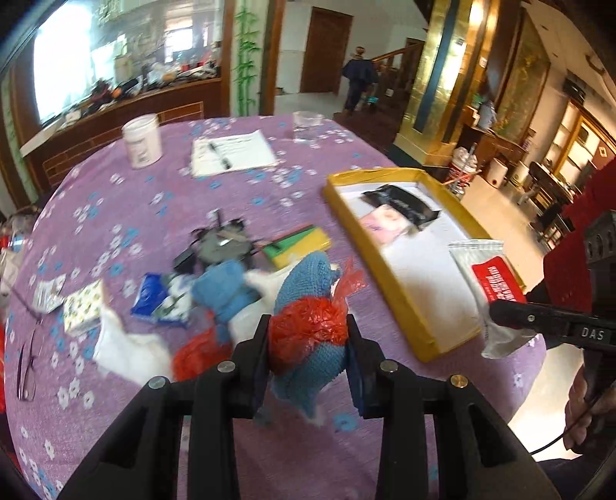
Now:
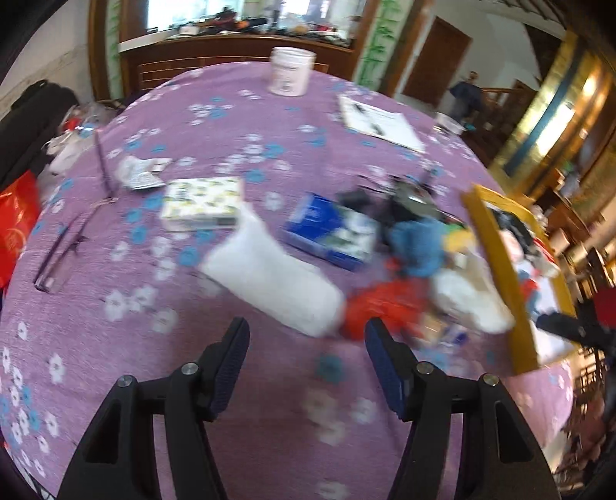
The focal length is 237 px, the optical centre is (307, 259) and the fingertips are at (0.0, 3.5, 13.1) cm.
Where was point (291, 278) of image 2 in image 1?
[131, 354]
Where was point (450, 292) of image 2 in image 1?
[238, 332]
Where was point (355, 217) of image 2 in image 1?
[176, 282]
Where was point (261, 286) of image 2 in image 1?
[121, 364]
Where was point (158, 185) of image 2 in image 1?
[60, 303]
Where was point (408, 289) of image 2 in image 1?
[213, 336]
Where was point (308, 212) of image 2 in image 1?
[141, 293]
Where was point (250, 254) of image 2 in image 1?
[111, 342]
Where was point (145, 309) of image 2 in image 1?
[77, 394]
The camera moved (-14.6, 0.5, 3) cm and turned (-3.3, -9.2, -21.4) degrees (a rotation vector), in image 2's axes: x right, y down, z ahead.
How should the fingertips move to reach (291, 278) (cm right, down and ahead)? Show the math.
In image 1: (131, 354)
Lens distortion: too large to triangulate
Estimated depth ≈ 16.5 cm
Right of the camera = (x - centre x) · depth / focal length = (291 - 307) · 16.5 / 237 = -1.1 cm
Down from the camera = (y - centre y) · depth / focal length = (278 - 259) · 16.5 / 237 = 1.3 cm
Offset = (right, down, depth) - fingertips = (-1.1, 1.3, 16.5) - (0.0, 3.5, 13.1) = (-1.1, -2.2, 3.4) cm
Would the fingertips close on that exact spot? no
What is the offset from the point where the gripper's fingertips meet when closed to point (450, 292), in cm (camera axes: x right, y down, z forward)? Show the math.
In image 1: (238, 332)
Lens distortion: too large to triangulate
Estimated depth ≈ 15.5 cm
Right of the camera ≈ 10.8 cm
Down from the camera ≈ 2.5 cm
Offset = (right, down, depth) - fingertips = (10.8, 2.5, 15.5) - (0.0, 3.5, 13.1) = (10.8, -1.0, 2.4) cm
Would the fingertips close on that exact spot? no
